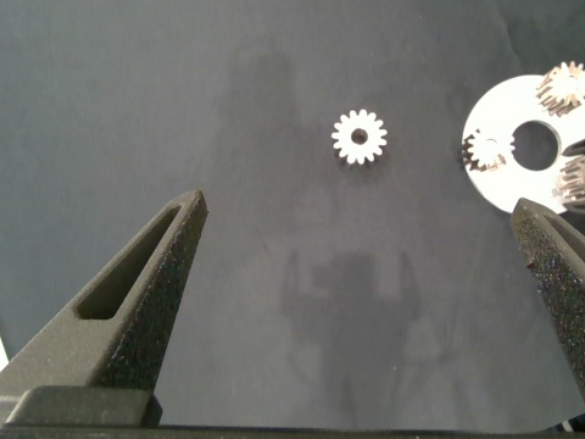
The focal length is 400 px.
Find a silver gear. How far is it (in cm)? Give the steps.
Location: (360, 134)
Opposite edges: (335, 142), (387, 131)
Size in pixels = √((387 - 335)² + (142 - 131)²) = 53 px
True size ≈ 5.0 cm
Depth = focal length · true size / size in pixels = 400 · 5.0 / 53 = 37.7 cm
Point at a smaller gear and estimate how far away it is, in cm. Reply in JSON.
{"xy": [488, 148], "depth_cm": 36.2}
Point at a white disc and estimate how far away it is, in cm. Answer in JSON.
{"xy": [510, 107], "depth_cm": 39.2}
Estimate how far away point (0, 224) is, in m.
0.387
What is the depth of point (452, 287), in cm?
38.7
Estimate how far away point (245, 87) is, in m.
0.397
